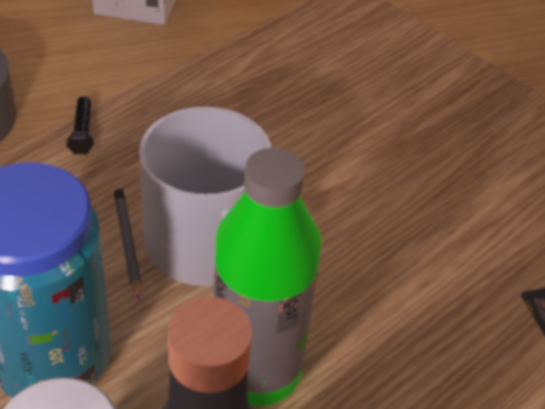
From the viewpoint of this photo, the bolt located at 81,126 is 715mm away.
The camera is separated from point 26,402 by 429mm.
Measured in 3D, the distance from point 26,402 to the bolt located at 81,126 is 327mm.
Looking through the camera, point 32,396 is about 431mm away.
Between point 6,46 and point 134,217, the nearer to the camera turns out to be point 134,217.
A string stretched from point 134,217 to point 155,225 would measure 69mm.
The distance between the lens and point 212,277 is 628mm.
